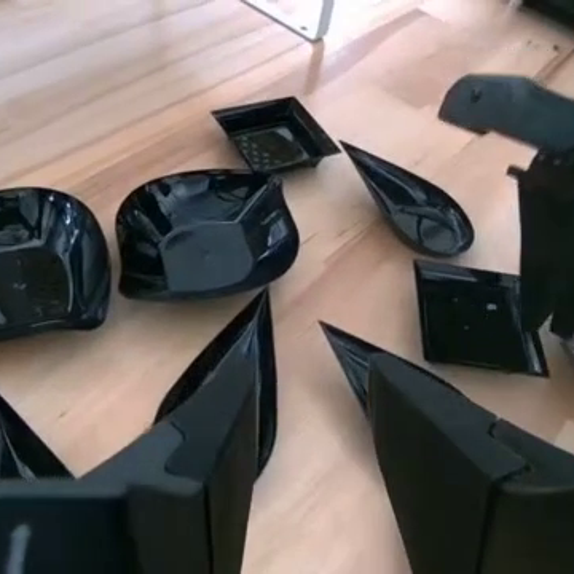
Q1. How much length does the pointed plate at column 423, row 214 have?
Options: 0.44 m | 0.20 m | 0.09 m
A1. 0.09 m

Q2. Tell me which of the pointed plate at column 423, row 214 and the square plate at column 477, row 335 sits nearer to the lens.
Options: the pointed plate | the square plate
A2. the square plate

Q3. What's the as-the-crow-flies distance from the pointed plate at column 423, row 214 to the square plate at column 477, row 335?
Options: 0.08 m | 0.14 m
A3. 0.08 m

